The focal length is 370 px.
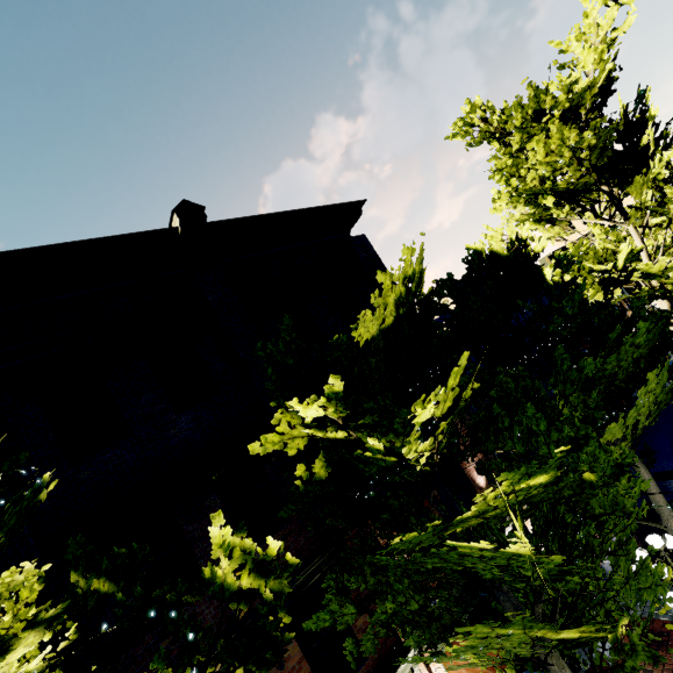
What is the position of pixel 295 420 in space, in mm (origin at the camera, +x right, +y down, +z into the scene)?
(-517, 1082, 4743)

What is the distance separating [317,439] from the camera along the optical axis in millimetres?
6924

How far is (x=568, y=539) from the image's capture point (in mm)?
5563

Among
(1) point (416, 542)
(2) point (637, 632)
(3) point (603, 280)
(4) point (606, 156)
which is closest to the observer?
(1) point (416, 542)

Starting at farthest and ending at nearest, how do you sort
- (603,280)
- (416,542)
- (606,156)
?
1. (606,156)
2. (603,280)
3. (416,542)

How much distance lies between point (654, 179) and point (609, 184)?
3.44m

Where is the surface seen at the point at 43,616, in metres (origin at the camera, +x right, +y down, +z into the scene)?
(-2.84, 2.73, 3.62)

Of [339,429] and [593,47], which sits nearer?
[339,429]

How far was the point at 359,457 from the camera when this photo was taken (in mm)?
4790

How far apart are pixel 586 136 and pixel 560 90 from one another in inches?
143

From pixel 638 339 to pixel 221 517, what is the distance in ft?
28.7

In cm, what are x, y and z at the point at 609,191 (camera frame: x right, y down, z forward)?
(1097, -579, 1478)

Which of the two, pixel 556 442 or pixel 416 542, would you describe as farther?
pixel 556 442

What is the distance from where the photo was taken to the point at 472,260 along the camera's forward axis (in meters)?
8.54

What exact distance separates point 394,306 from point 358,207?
7.66 metres

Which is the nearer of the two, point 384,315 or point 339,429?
point 339,429

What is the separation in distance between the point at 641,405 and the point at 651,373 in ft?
2.52

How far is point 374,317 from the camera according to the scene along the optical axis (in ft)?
16.8

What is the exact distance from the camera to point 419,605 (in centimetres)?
517

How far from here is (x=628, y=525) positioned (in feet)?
15.6

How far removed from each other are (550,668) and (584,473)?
2.95m

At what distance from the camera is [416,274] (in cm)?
600

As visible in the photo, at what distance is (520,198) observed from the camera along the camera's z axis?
15015mm
